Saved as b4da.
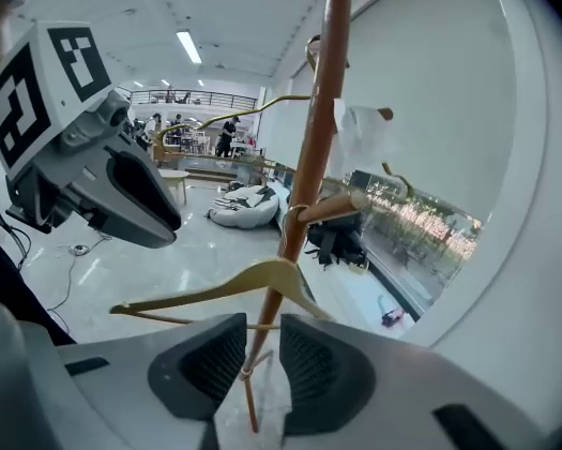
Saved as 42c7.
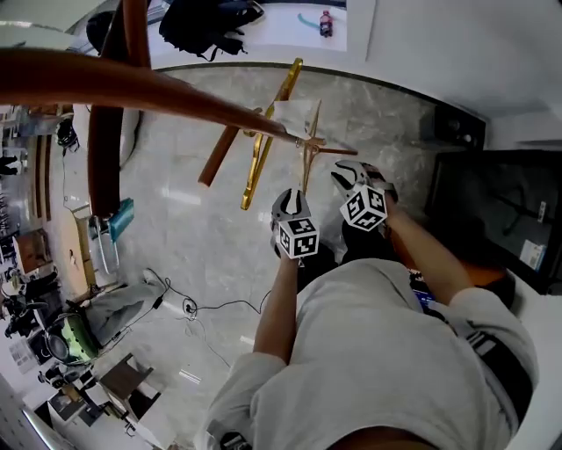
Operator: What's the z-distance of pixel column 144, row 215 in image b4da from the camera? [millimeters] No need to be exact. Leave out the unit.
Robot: 110
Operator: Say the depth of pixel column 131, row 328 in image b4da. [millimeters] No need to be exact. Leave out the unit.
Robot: 535
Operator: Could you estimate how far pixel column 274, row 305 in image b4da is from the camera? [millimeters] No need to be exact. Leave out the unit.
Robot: 270
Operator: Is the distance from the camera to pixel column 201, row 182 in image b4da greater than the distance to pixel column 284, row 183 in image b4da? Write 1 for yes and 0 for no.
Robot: 1
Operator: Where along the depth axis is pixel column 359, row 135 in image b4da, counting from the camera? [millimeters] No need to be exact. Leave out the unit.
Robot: 151
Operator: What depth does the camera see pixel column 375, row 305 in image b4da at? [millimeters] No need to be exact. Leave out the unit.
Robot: 692
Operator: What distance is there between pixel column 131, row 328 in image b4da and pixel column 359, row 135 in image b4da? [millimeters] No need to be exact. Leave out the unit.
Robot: 1132
